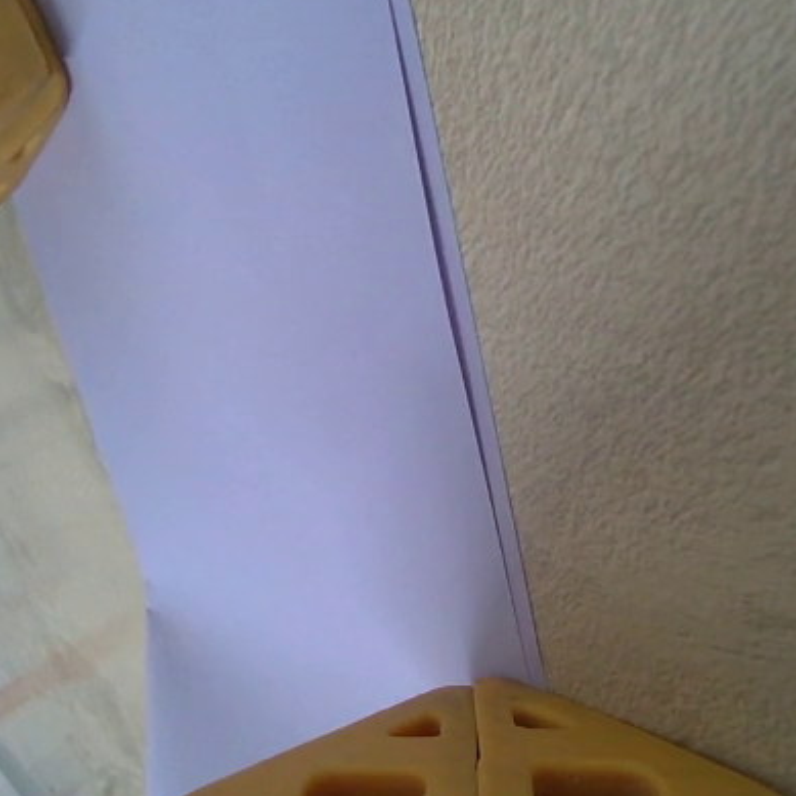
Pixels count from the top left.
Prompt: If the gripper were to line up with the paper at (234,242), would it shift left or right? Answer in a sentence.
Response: The lateral correction needed for the paper at (234,242) is to the left.

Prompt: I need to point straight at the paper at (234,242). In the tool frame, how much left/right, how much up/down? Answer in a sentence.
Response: To line the gripper up with the paper at (234,242) in its own frame, it should move 1.1 in left and 2.0 in up.

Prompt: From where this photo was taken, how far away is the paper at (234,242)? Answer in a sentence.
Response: The paper at (234,242) lies at roughly 3.4 in from the camera.

